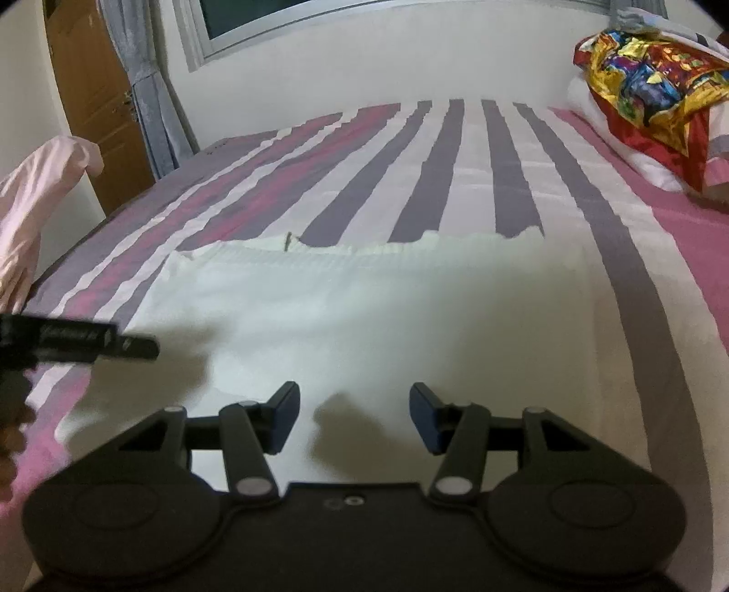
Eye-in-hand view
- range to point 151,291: 32.6 cm
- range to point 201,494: 5.0 cm
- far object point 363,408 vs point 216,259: point 216,259
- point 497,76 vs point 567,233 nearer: point 567,233
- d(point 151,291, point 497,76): 110.8 cm
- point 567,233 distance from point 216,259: 36.6 cm
